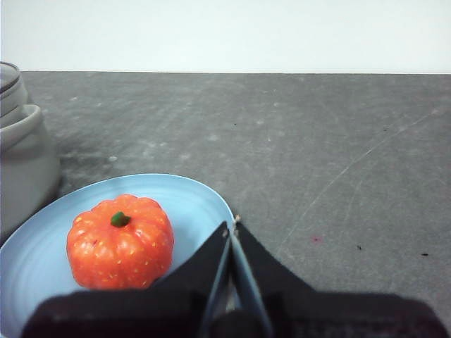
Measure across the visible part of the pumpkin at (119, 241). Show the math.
Real span ≈ 7.7 cm
Edge pixels: (67, 241), (173, 241)
Span in the image = 173 - 67 = 106 px
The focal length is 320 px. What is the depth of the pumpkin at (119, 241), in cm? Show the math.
Depth = focal length · real span / span in the image = 320 · 7.7 / 106 = 23.2 cm
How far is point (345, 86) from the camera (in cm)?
62.7
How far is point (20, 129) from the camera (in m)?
0.25
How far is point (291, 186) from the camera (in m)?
0.36
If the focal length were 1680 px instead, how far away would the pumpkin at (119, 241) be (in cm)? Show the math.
Depth = focal length · real span / span in the image = 1680 · 7.7 / 106 = 122.0 cm
